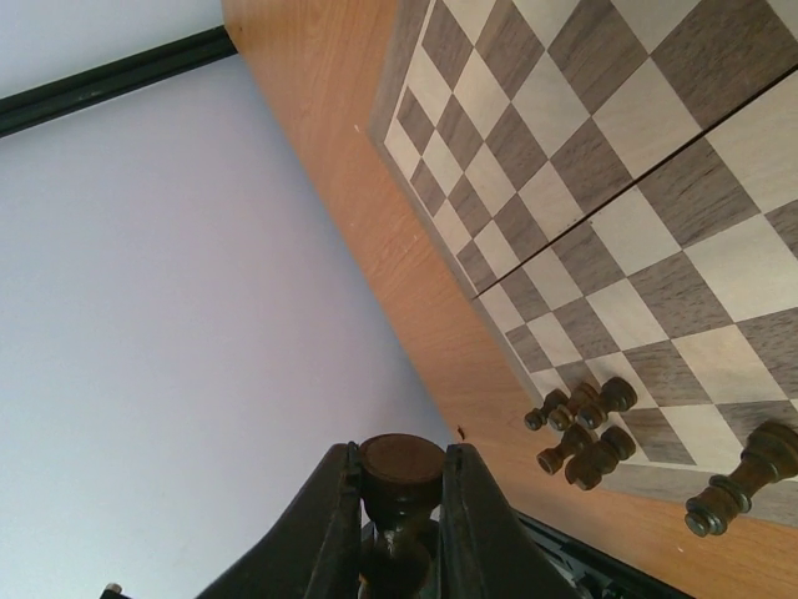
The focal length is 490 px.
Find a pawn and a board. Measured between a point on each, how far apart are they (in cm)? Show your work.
Pawn: pixel (600, 458), depth ≈ 24.3 cm
Board: pixel (591, 152), depth ≈ 18.1 cm
Difference in the image plane ≈ 13.8 cm
Depth difference = 24.3 - 18.1 = 6.2 cm
Straight-line distance = √(difference in the image plane² + depth difference²) = √(13.8² + 6.2²) = 15.1 cm
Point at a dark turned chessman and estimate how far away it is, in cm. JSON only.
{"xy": [768, 456], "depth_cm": 16.3}
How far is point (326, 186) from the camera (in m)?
0.590
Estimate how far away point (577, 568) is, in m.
0.442
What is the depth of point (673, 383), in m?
0.203
